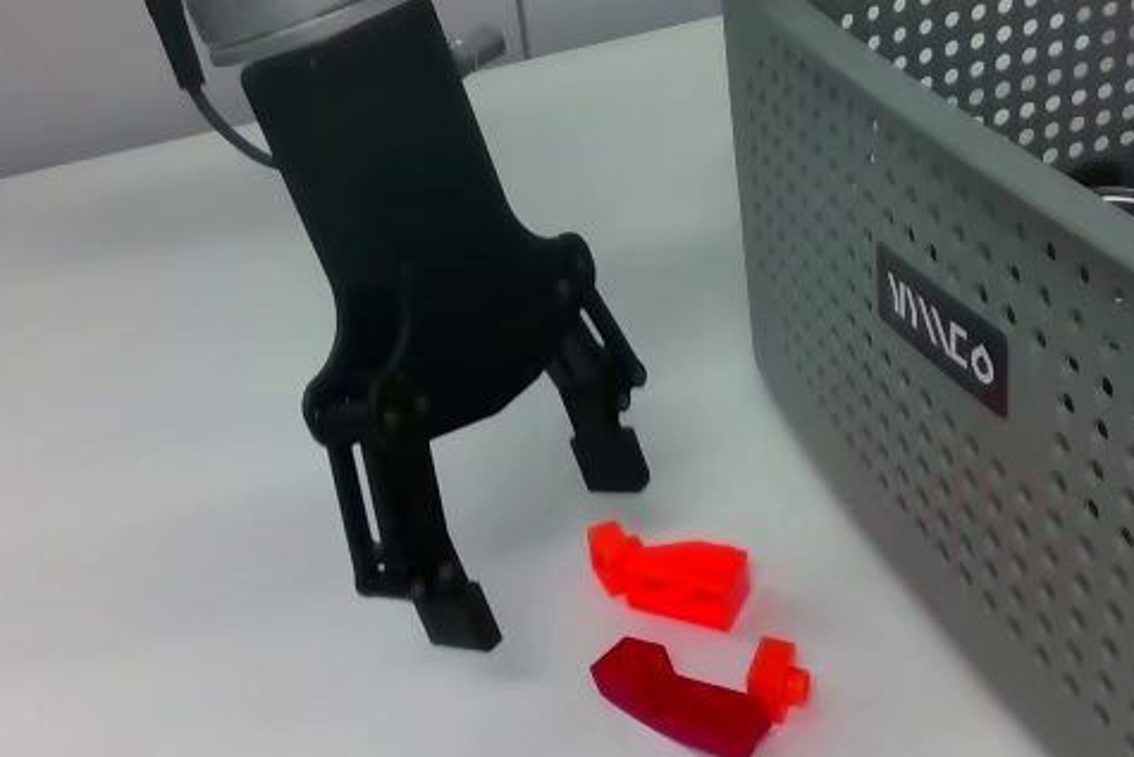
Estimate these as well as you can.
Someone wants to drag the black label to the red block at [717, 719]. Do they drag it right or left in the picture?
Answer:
left
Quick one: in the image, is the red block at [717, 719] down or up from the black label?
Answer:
down
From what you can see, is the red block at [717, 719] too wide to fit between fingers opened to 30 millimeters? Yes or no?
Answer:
no
